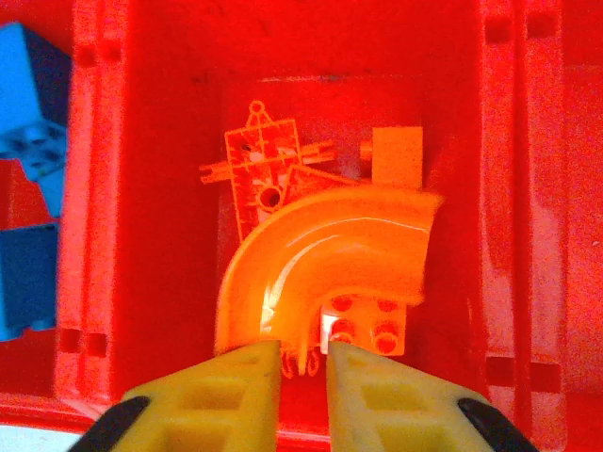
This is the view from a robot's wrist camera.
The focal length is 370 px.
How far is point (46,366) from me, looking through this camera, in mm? About 175 mm from the camera.
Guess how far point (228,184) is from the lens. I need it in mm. I'd say 182 mm.
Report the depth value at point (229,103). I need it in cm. 18.4 cm.
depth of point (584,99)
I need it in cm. Maybe 16.1 cm.
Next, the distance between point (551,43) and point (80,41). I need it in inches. About 5.3 in, straight-line.
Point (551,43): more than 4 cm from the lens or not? yes
